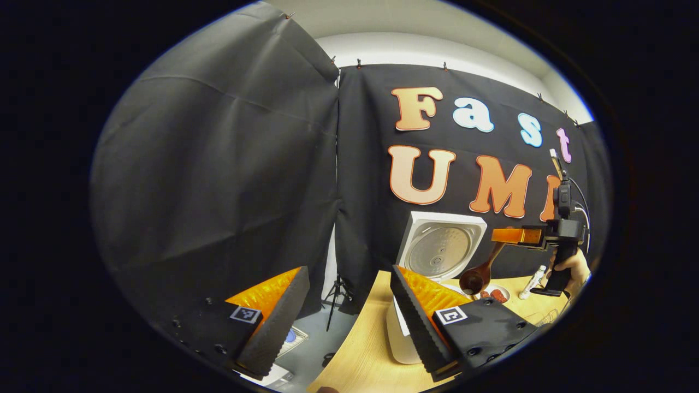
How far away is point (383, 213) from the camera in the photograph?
949 mm

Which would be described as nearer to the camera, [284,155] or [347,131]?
[284,155]

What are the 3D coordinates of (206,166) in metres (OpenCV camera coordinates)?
(-0.310, -0.079, 0.281)

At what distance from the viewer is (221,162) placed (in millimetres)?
319

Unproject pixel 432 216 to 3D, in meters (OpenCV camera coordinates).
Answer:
(0.209, 0.052, 0.398)

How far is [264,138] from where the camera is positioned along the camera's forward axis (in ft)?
1.460

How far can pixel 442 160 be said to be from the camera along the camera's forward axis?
756 mm

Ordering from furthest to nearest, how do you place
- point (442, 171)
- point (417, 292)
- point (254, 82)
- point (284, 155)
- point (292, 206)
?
point (442, 171) > point (292, 206) > point (284, 155) > point (254, 82) > point (417, 292)

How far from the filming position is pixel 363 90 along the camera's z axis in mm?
897

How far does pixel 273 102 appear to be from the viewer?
1.462 feet

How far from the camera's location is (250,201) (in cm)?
43.1

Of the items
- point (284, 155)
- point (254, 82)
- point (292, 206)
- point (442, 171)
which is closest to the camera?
point (254, 82)

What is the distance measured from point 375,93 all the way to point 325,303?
1789 millimetres

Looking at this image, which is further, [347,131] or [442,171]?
[347,131]

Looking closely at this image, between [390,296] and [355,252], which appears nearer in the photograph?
[390,296]

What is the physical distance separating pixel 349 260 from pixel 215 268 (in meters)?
0.841

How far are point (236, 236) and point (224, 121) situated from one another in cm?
33.4

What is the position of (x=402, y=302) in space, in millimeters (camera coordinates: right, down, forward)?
(39, 86, 102)

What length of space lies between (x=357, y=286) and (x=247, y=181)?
3.493ft

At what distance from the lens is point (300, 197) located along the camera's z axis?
0.689 metres

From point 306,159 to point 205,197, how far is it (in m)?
0.457

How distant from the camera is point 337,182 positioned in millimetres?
983

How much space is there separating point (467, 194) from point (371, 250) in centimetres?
67.3
